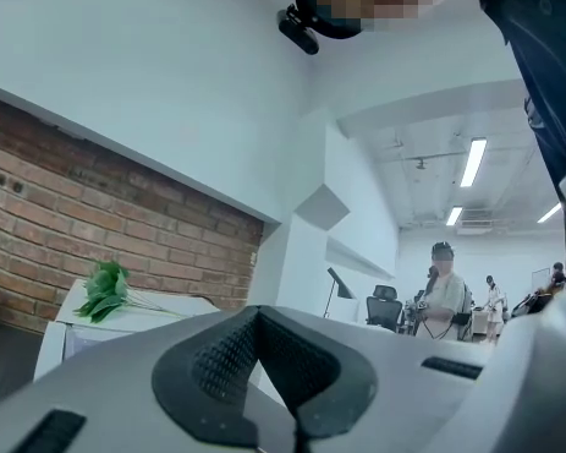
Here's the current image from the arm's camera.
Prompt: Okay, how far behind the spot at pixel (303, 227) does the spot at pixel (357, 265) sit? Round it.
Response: 139cm

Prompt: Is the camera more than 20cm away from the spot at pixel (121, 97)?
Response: yep

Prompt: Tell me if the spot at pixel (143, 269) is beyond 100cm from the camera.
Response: nope

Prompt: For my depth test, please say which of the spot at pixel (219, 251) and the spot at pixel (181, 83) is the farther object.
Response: the spot at pixel (219, 251)

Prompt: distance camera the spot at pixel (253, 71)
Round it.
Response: 80cm

